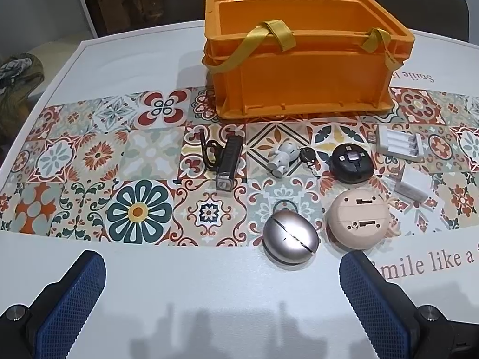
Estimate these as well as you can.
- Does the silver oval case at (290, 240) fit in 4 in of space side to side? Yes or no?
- Yes.
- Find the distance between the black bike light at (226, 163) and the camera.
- 13.7 in, roughly.
